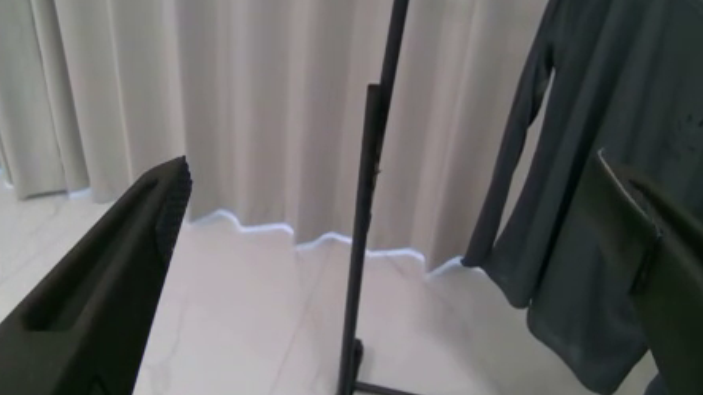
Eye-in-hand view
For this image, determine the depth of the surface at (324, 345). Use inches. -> 51 inches
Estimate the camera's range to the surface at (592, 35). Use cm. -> 74 centimeters
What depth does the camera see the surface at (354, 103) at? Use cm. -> 147 centimeters
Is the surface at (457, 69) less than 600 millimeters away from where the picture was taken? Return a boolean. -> False
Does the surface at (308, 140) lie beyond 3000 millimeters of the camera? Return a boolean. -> False
